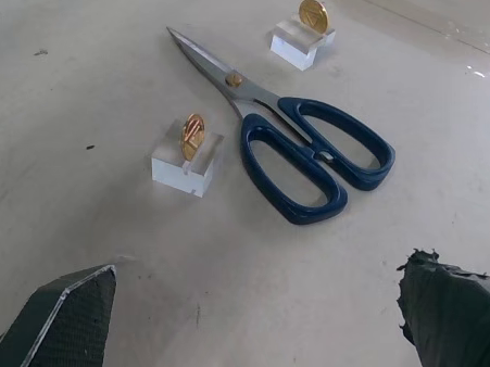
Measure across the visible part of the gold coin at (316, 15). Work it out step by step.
True size ≈ 2.3 cm
Edges: (299, 4), (328, 23)
Apparent size = √((328 - 299)² + (23 - 4)²) = 35 px
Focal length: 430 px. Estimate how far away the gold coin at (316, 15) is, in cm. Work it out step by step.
Depth = focal length × true size / apparent size = 430 × 2.3 / 35 = 28.3 cm
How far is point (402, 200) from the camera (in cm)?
22.8
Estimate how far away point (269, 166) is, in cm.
23.2
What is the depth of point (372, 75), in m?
0.29
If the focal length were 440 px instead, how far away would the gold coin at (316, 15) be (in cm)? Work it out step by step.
Depth = focal length × true size / apparent size = 440 × 2.3 / 35 = 28.9 cm
